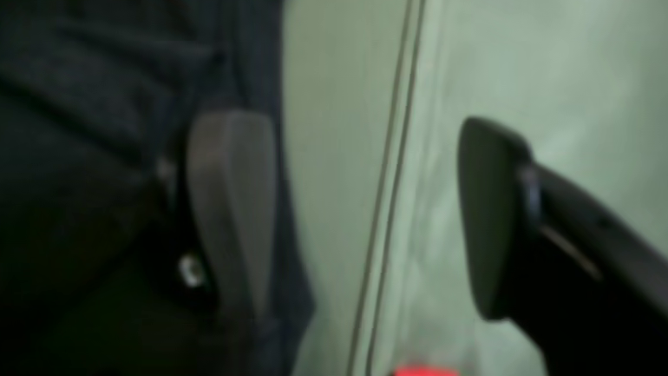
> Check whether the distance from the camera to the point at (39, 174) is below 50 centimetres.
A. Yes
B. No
A
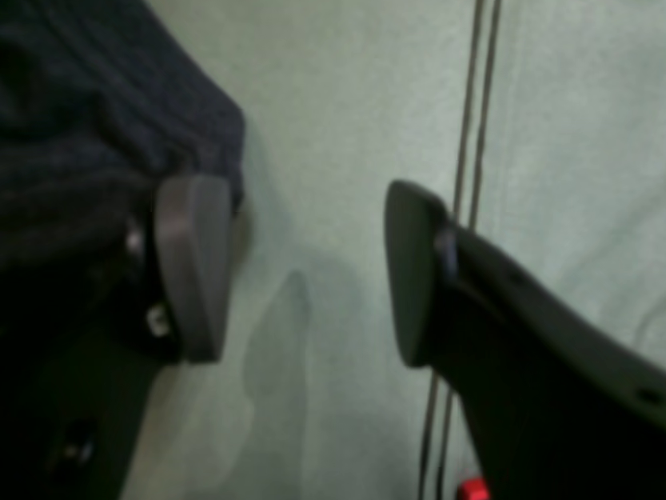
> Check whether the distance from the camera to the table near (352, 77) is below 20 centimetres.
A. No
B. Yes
B
